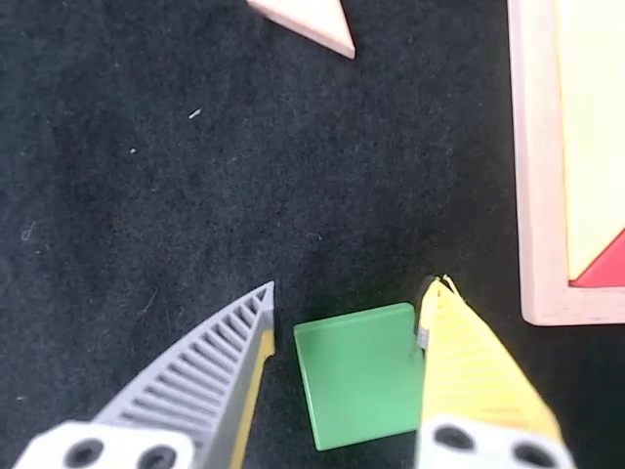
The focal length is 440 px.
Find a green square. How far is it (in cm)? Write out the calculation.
Position in the image: (356, 372)
Endpoints: (352, 313), (377, 438)
Size in pixels = sqrt((377 - 352)^2 + (438 - 313)^2) = 127 px
Real size: about 3.5 cm
Depth = focal length * real size / size in pixels = 440 * 3.5 / 127 = 12.1 cm
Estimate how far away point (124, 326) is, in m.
0.137
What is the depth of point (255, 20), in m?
0.131
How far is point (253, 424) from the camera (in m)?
0.136
